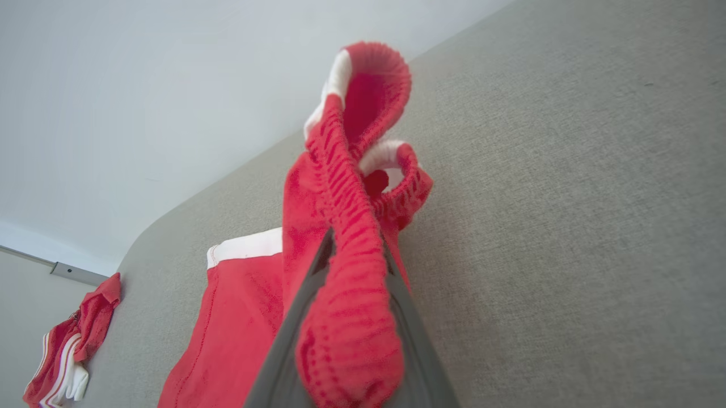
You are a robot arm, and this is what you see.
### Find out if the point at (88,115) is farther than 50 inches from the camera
no

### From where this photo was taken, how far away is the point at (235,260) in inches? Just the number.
10.4

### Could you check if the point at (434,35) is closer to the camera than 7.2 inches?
no

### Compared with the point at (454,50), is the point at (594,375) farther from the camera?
no

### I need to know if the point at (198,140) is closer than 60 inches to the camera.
yes

